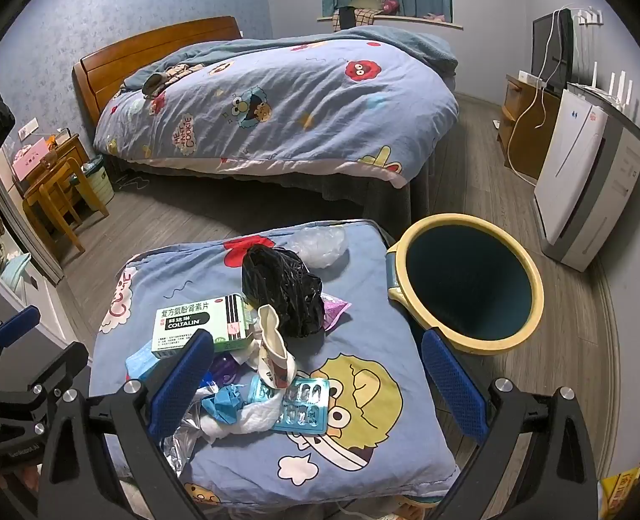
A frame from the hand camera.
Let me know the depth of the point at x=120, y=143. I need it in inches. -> 39.5 in
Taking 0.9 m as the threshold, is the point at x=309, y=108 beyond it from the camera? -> no
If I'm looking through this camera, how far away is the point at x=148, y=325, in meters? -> 0.352 m
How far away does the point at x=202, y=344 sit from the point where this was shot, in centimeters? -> 9.7 cm
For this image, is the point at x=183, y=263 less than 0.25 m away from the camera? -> no
